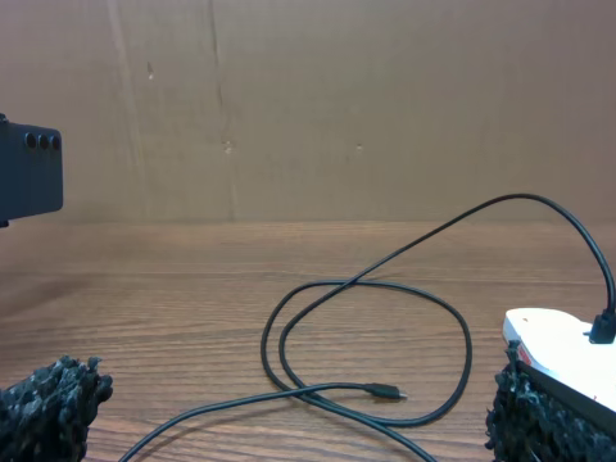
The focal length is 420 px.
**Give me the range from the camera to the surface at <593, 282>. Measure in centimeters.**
That's 45.6 centimeters.

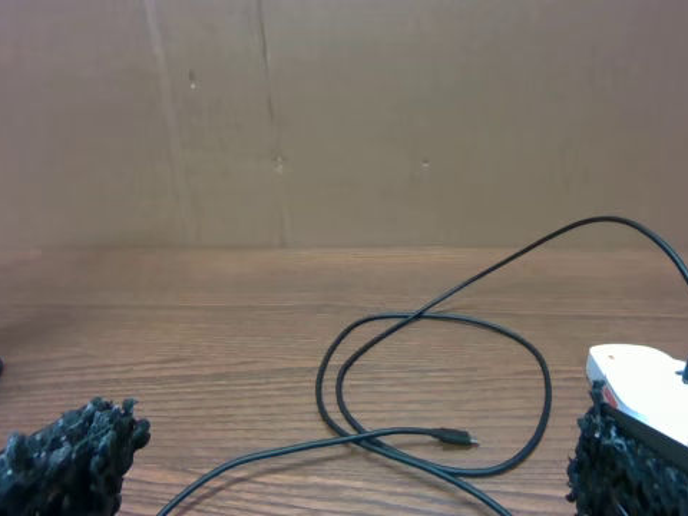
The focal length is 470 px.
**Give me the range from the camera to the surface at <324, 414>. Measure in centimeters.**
That's 35.5 centimeters.

